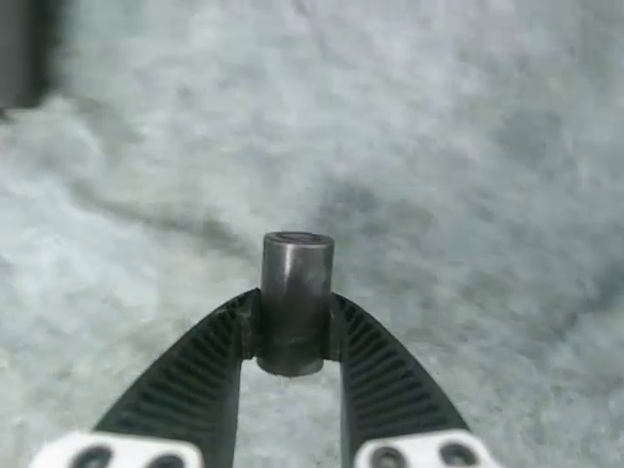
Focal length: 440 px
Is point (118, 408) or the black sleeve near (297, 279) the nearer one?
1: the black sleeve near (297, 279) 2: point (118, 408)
2
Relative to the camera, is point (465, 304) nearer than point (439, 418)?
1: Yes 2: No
2
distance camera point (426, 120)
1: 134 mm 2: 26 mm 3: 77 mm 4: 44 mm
1
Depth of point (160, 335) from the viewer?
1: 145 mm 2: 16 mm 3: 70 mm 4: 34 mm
1
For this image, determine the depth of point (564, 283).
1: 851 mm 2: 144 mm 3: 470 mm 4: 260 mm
2
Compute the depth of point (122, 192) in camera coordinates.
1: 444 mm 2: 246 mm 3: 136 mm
3
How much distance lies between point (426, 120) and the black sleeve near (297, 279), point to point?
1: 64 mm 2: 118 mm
1
